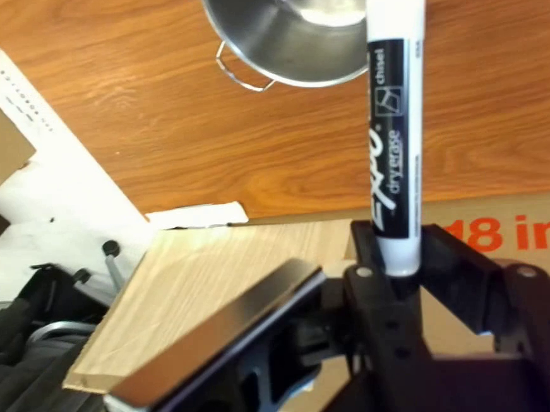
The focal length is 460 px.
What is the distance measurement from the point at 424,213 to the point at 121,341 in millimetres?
270

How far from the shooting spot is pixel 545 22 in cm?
24.7

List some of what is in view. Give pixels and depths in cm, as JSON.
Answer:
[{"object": "marker", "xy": [397, 129], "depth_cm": 13.5}]

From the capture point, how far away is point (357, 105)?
326mm

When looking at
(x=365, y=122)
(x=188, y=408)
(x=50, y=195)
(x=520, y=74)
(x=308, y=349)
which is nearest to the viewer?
(x=188, y=408)

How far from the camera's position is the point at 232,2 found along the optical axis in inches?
9.58

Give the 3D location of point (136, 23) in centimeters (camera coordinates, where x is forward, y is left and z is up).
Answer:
(34.2, 9.8, 13.0)

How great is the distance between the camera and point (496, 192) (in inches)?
13.23

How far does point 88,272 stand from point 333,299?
2.481 meters

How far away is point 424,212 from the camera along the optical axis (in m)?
0.359

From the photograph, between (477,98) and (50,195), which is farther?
(50,195)

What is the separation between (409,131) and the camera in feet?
0.444

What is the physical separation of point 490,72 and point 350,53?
98 millimetres

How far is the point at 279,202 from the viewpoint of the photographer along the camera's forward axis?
1.385 ft

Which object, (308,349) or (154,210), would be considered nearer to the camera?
(308,349)

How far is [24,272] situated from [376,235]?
2892 mm

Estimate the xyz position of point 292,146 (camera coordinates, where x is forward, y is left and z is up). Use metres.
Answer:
(0.373, -0.014, 0.048)

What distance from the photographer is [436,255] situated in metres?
0.142
